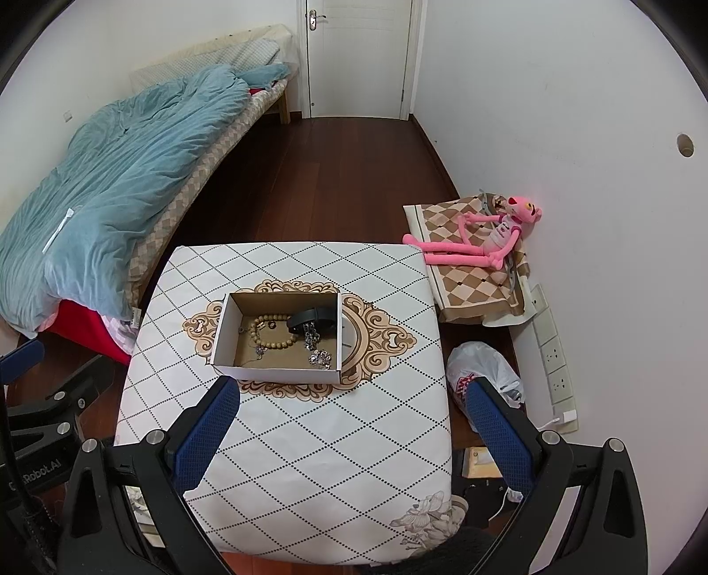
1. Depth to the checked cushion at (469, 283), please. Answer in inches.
31.0
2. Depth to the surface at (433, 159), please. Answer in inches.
62.3
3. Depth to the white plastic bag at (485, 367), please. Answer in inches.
28.6
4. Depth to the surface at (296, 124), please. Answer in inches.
76.7
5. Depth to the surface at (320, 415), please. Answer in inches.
14.7
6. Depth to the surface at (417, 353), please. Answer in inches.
16.9
